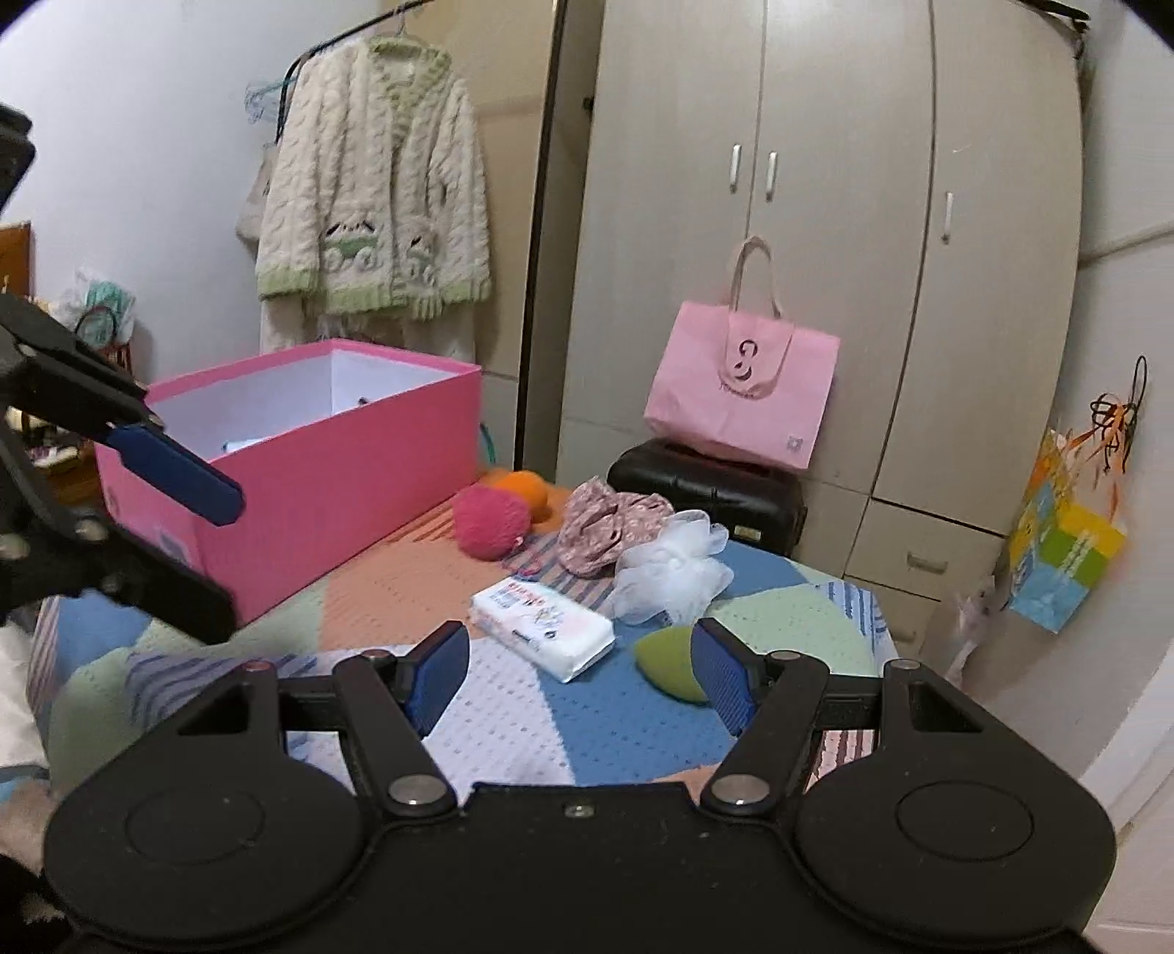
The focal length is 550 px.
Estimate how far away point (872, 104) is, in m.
0.721
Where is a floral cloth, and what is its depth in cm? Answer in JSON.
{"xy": [610, 530], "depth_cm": 38.6}
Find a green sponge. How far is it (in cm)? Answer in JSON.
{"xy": [672, 661], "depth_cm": 28.3}
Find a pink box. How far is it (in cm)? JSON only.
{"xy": [345, 507], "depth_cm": 35.9}
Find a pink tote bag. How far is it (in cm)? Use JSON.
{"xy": [742, 390], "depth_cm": 94.1}
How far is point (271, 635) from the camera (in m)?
0.291
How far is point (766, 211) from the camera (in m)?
0.903
